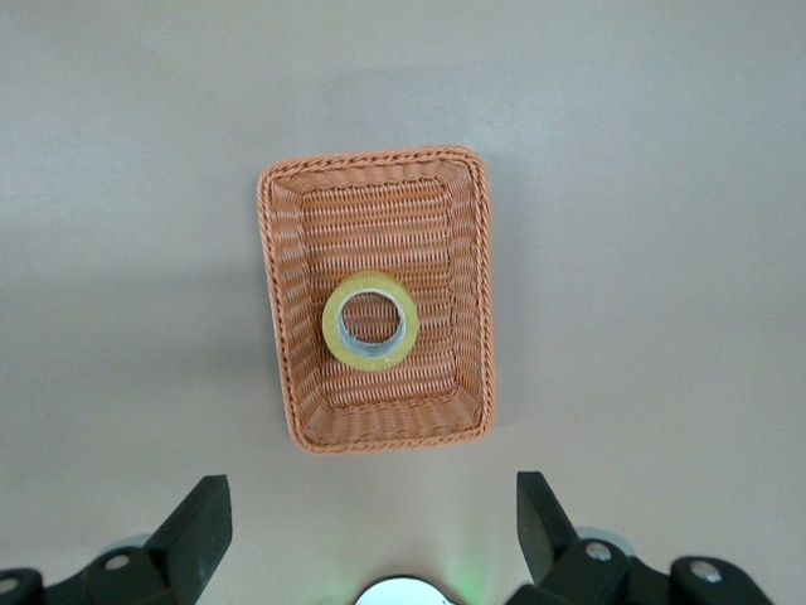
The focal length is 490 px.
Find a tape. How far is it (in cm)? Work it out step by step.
Location: (362, 356)
Opposite edges: (350, 364), (393, 277)
Size in pixels = √((393 - 350)² + (364 - 277)²) = 97 px
Actual size ≈ 11.6 cm
Distance from the camera = focal length × actual size / size in pixels = 490 × 11.6 / 97 = 58.6 cm
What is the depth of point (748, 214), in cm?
58.2
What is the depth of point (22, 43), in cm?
53.5
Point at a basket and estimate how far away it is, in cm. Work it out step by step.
Location: (401, 213)
Opposite edges: (369, 154), (395, 448)
Size in pixels = √((395 - 369)² + (448 - 154)²) = 295 px
Actual size ≈ 34.1 cm
Distance from the camera = focal length × actual size / size in pixels = 490 × 34.1 / 295 = 56.6 cm
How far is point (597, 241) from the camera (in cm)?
58.9
